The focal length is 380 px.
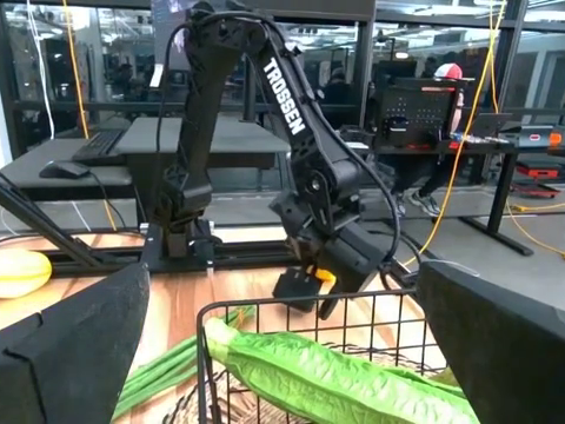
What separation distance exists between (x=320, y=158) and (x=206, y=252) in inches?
11.54

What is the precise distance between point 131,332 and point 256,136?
1.10 metres

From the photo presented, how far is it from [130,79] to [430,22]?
8.854ft

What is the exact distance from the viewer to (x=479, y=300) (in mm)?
85

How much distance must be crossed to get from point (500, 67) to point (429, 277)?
173.03 inches

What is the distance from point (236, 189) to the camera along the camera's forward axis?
3.53 meters

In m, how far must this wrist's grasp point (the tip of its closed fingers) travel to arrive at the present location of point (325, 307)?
0.41

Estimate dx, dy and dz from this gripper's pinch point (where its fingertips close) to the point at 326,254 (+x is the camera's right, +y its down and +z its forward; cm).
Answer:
(5.0, 3.3, 35.4)

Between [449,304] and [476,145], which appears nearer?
[449,304]

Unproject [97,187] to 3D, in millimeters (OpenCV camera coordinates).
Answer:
(-444, -58, 880)

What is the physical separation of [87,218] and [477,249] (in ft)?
8.54

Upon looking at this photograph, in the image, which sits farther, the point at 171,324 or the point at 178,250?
the point at 178,250

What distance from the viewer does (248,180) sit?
3.53 meters

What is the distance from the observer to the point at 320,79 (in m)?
3.53

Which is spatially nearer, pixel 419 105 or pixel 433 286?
pixel 433 286

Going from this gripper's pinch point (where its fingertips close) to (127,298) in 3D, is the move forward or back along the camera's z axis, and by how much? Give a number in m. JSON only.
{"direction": "back", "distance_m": 0.021}

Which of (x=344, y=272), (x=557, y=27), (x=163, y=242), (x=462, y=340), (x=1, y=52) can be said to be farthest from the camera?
(x=557, y=27)

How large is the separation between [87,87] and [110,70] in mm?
248

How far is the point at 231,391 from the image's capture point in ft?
1.27

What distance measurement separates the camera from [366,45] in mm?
3428

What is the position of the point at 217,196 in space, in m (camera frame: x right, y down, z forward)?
(-0.605, -0.146, 3.479)

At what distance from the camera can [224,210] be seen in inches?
124.71

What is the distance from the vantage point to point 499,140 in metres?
2.50

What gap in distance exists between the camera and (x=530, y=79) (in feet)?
12.54

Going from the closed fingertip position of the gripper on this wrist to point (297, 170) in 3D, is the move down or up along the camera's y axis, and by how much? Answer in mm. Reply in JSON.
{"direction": "up", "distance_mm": 68}

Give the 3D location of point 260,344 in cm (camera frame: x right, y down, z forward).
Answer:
(-1.7, 10.3, 29.7)

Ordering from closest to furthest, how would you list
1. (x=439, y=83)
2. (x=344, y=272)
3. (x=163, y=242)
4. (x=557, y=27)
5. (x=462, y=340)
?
1. (x=462, y=340)
2. (x=344, y=272)
3. (x=163, y=242)
4. (x=439, y=83)
5. (x=557, y=27)
